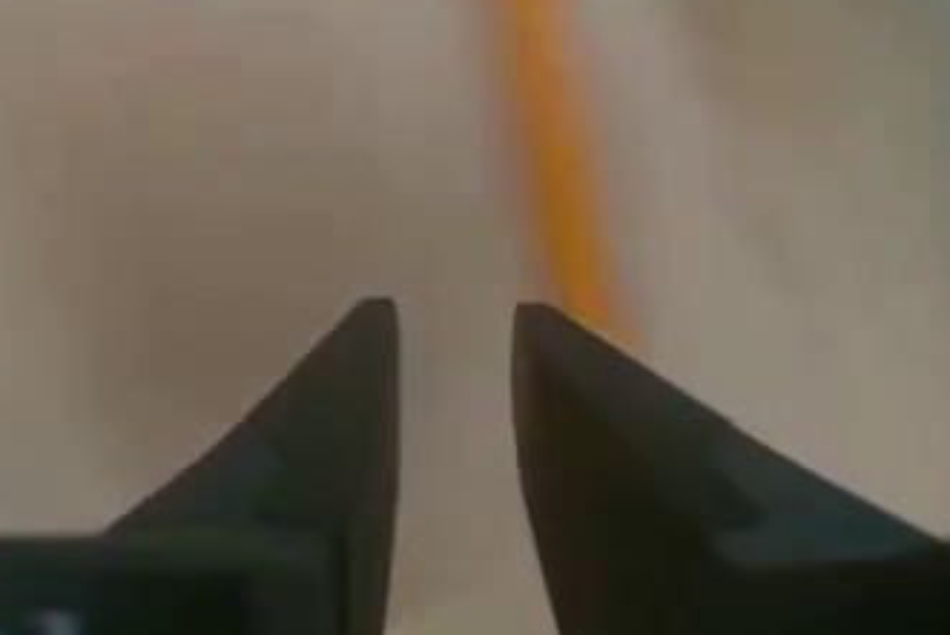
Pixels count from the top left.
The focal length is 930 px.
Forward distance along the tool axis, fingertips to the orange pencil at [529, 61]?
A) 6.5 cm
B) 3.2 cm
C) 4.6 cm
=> B
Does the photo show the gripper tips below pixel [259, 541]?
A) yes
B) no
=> B
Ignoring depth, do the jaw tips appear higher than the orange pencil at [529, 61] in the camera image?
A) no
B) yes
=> A
